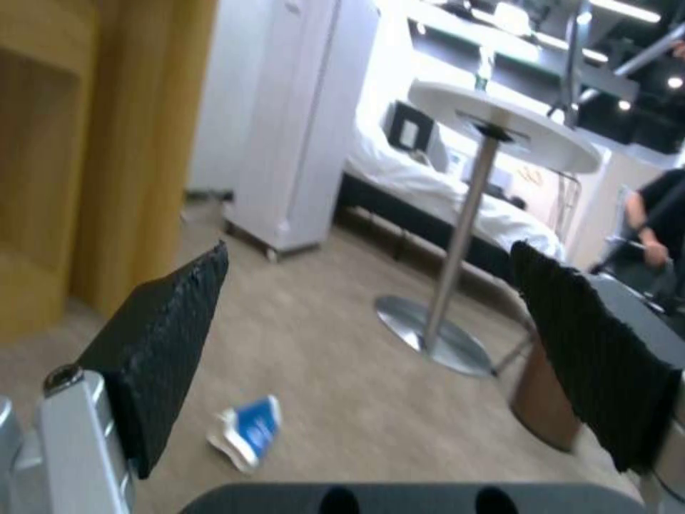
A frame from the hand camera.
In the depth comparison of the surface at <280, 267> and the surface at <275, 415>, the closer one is the surface at <275, 415>.
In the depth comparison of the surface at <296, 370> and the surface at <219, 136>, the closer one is the surface at <296, 370>.
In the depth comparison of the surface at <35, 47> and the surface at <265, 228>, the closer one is the surface at <35, 47>.
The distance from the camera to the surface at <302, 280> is 4.8ft.
